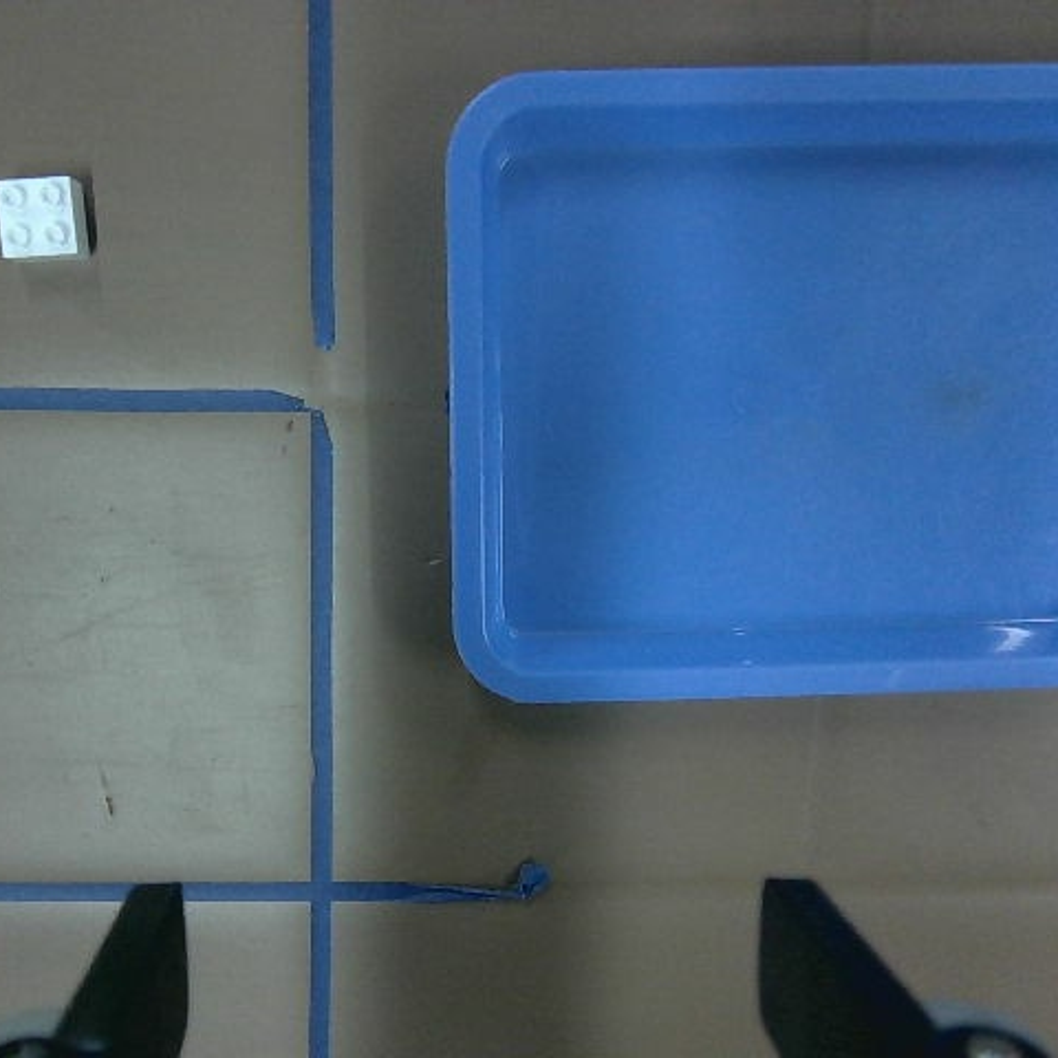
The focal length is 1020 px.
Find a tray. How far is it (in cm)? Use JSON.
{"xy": [774, 402], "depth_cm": 46.7}
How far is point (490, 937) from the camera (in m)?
0.508
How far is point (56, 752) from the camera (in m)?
0.487
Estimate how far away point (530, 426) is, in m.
0.467
